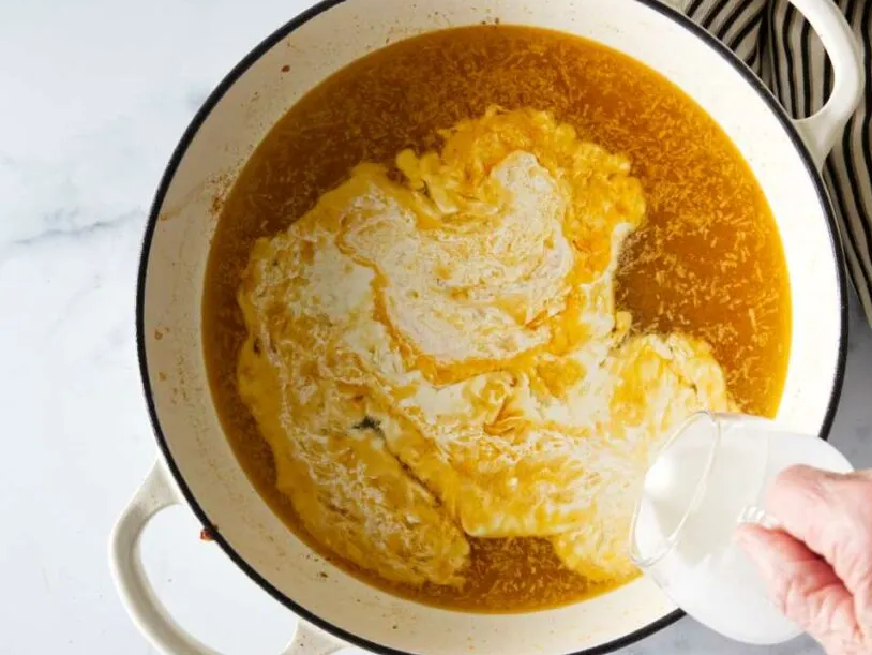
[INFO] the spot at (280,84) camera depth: 604 millimetres.
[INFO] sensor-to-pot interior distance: 602 millimetres.
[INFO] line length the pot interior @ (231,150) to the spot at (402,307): 92 millimetres.
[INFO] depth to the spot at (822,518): 471 millimetres.
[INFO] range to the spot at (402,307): 609 millimetres.
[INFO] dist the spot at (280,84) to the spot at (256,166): 35 millimetres.
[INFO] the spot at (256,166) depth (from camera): 602 millimetres.
